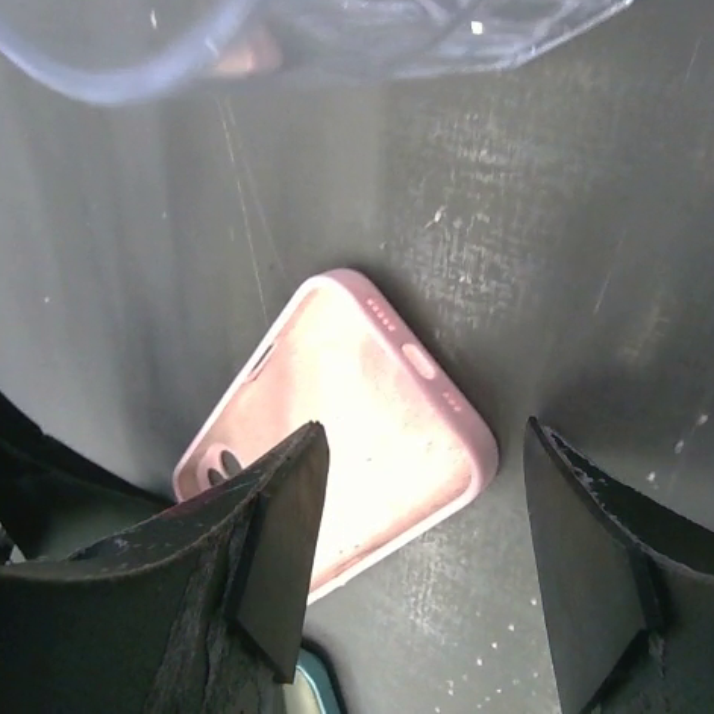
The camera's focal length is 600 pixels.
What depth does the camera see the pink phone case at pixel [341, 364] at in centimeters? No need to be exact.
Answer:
about 18 centimetres
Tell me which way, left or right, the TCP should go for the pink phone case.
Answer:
left
